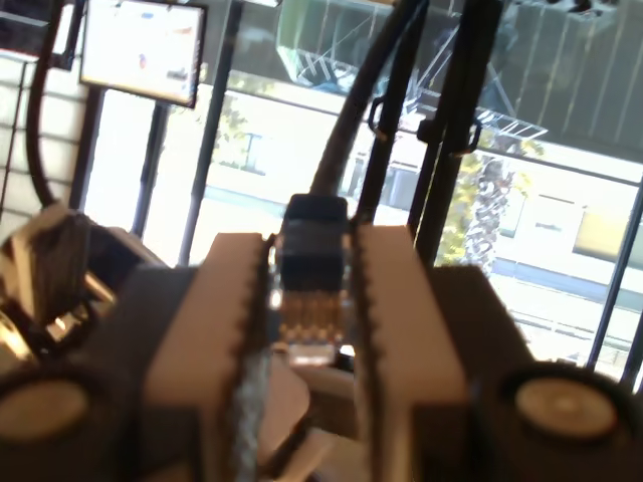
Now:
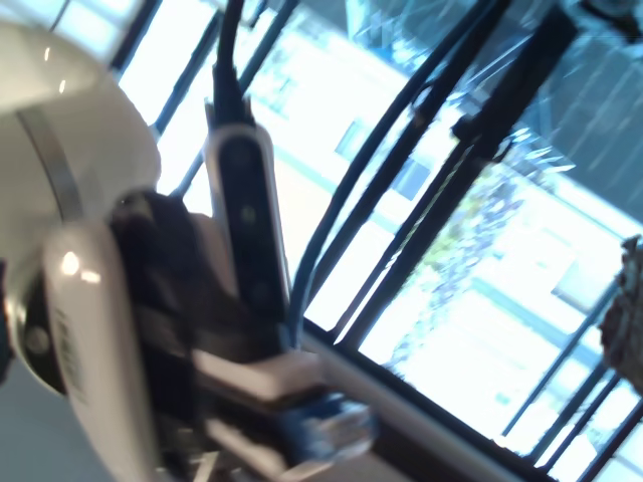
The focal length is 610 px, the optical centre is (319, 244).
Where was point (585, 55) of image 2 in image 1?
[519, 23]
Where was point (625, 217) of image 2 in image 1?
[617, 160]
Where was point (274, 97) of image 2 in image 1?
[244, 158]
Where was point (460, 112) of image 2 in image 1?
[420, 117]
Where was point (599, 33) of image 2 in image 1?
[523, 0]
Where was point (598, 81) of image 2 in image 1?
[541, 41]
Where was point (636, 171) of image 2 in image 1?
[609, 112]
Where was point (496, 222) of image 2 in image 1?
[494, 203]
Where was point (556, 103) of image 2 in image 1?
[508, 77]
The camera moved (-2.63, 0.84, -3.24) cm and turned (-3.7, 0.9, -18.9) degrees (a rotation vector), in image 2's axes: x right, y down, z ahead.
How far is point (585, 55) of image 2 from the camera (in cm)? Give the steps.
Same point in image 1: (519, 23)
Lens distortion: small
Without the rotation = (519, 23) rotated by (3.7, -0.9, 18.9) degrees = (581, 57)
Disparity in x = 581 − 585 = -4 px, too small to triangulate
Depth by eye ≈ 291.8 cm
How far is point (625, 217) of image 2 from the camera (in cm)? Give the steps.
Same point in image 1: (617, 160)
Lens distortion: small
Without the rotation = (617, 160) rotated by (3.7, -0.9, 18.9) degrees = (625, 221)
Disparity in y = 221 − 217 = 4 px, too small to triangulate
Depth by eye ≈ 308.3 cm
